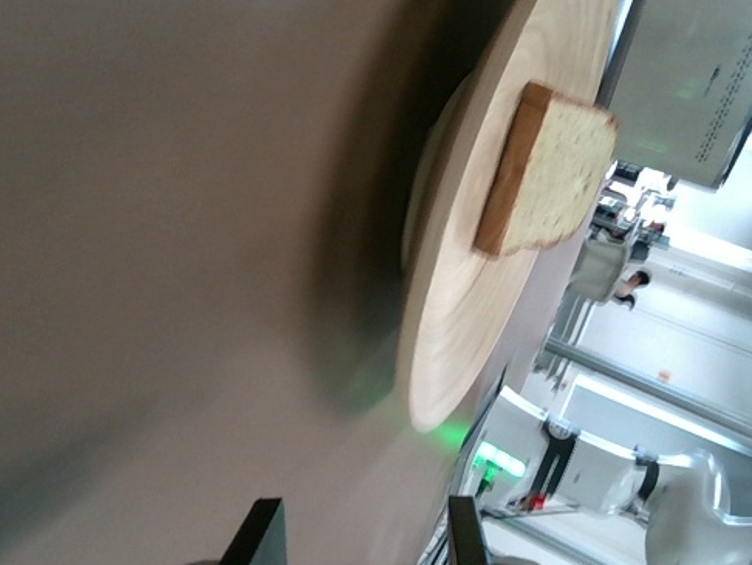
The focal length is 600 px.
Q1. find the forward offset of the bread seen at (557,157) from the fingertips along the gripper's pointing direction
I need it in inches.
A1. Roughly 7.7 in.

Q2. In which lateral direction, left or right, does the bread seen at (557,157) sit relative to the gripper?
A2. Right.

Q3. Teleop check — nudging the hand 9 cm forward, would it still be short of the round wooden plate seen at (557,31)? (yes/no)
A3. Yes.

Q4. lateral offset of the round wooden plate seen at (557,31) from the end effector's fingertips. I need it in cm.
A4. 9.7 cm to the right.

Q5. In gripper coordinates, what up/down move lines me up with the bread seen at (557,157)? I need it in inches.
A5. 5.1 in up.

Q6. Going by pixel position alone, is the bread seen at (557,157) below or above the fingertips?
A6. Above.

